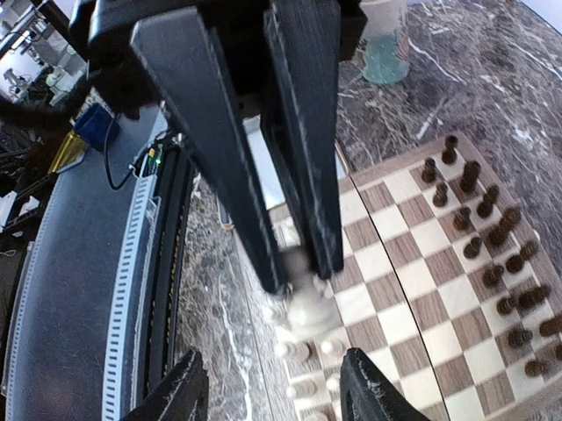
> how far till the fingertips are even with the board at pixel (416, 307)
Use inches. Just the number.
4.2
> If the hand keeps moving straight where it points, how far until the fingertips are level with the white pawn at pixel (303, 389)? Use inches. Just the number.
3.0
> How far across, left or right, is the board from the jaws? Use inches. Just the number. Positive means right.
4.8
